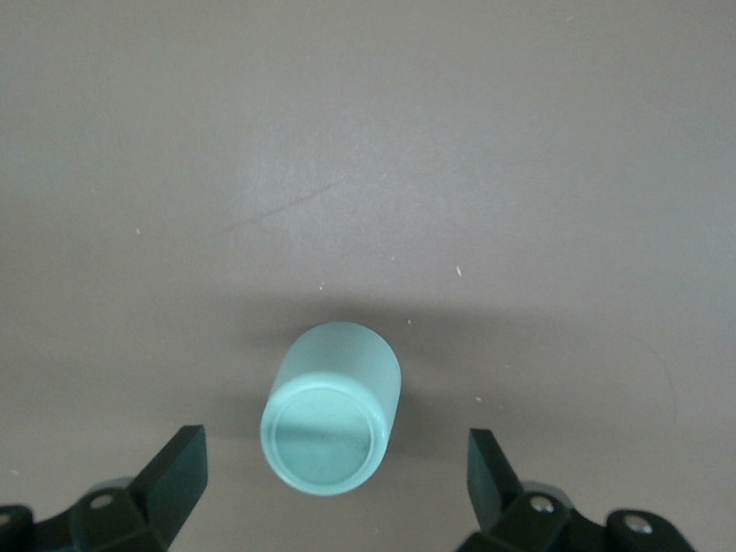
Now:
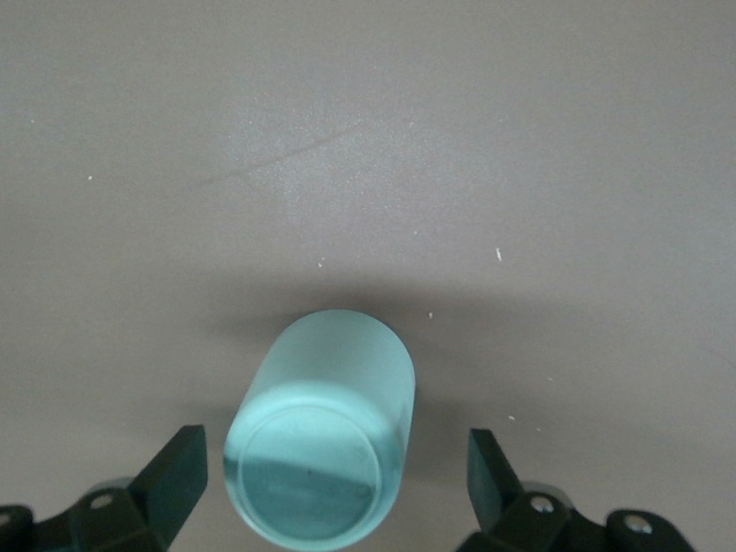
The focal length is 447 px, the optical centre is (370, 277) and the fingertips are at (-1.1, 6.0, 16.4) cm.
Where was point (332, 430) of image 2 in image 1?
[339, 406]
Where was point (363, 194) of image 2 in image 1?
[351, 231]
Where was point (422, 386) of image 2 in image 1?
[408, 380]
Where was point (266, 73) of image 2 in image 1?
[270, 143]
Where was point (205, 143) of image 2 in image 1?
[226, 199]
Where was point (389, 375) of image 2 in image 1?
[379, 370]
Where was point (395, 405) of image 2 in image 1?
[383, 390]
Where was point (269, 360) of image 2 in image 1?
[288, 360]
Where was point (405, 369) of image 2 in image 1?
[392, 366]
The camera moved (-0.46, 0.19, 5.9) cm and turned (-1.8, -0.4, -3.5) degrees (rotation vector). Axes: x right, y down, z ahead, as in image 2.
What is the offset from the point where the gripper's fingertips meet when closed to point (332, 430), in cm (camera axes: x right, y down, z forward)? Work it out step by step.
In image 1: (339, 406)
Lens distortion: small
With the camera's turn undone = (339, 406) rotated by (1.8, 0.4, 3.5) degrees = (335, 389)
Disparity in y = 389 - 430 = -41 px
Pixels from centre = 389 - 277 = 112 px
Depth = (focal length · move down - pixels from centre · move ahead) / disparity = (447 · 0.19 - 112 · 5.9) / (-41) = (84.93 - 660.8) / (-41) = -575.87 / (-41) = 14.0 cm
Right of the camera = (x - centre x) · depth / focal length = (332 - 370) · 14.0 / 447 = -1.2 cm
Down from the camera = (y - centre y) · depth / focal length = (430 - 277) · 14.0 / 447 = 4.8 cm
Offset = (right, down, depth) - fingertips = (-1.2, 4.8, 14.0) - (-1.1, 6.0, 16.4) = (-0.1, -1.2, -2.4) cm
Between the fingers? maybe
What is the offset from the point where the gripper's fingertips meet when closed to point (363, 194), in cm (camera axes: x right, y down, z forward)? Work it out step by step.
In image 1: (351, 231)
Lens distortion: small
With the camera's turn undone = (351, 231) rotated by (1.8, 0.4, 3.5) degrees = (357, 216)
Disparity in y = 216 - 194 = 22 px
Pixels from centre = 216 - 277 = -61 px
Depth = (focal length · move down - pixels from centre · move ahead) / disparity = (447 · 0.19 - (-61) · 5.9) / 22 = (84.93 - (-359.9)) / 22 = 444.83 / 22 = 20.2 cm
Right of the camera = (x - centre x) · depth / focal length = (363 - 370) · 20.2 / 447 = -0.3 cm
Down from the camera = (y - centre y) · depth / focal length = (194 - 277) · 20.2 / 447 = -3.8 cm
Offset = (right, down, depth) - fingertips = (-0.3, -3.8, 20.2) - (-1.1, 6.0, 16.4) = (0.8, -9.8, 3.8) cm
Between the fingers? no
